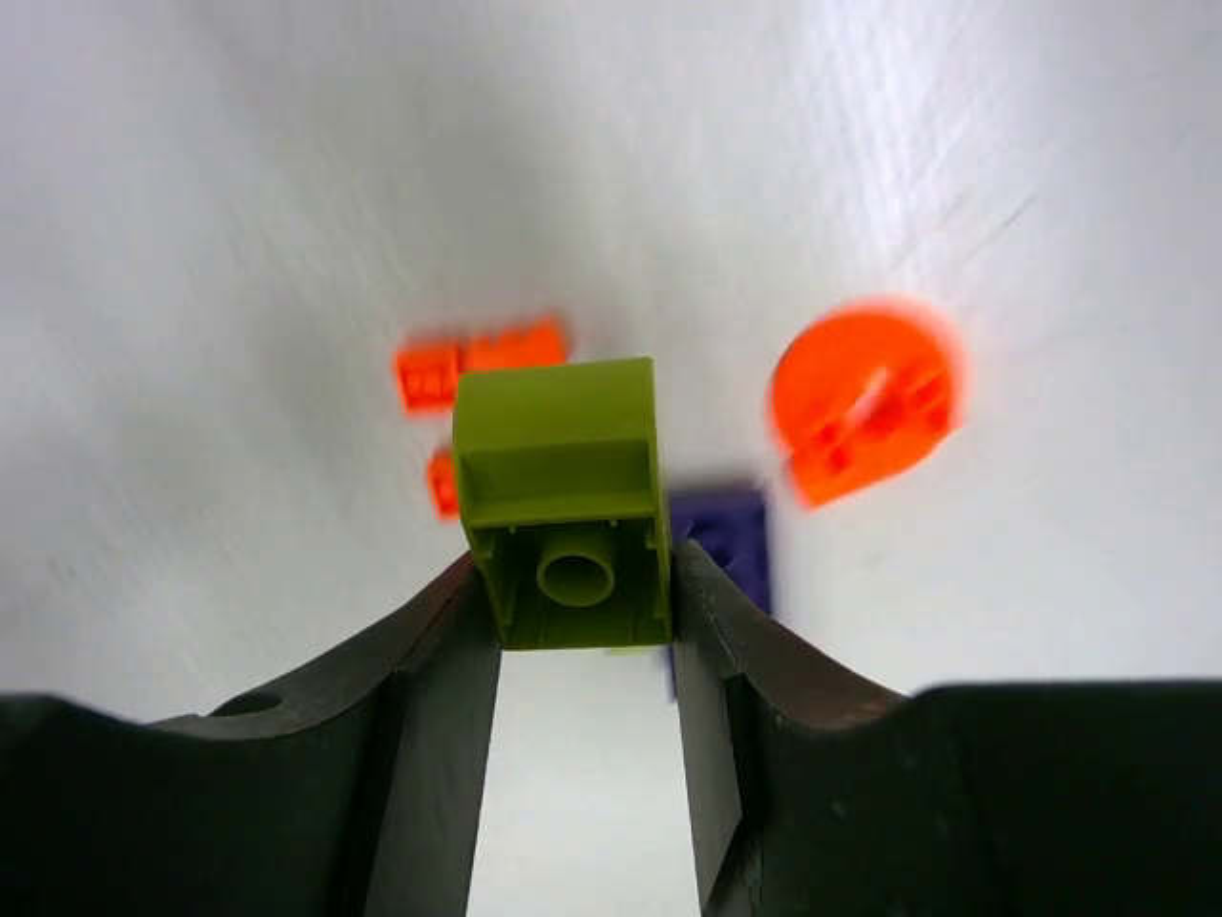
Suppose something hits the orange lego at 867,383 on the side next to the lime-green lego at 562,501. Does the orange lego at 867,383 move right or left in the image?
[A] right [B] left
[A] right
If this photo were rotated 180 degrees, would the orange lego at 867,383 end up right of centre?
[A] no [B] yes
[A] no
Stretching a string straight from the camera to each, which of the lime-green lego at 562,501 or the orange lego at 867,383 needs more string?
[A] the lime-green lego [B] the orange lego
[B] the orange lego
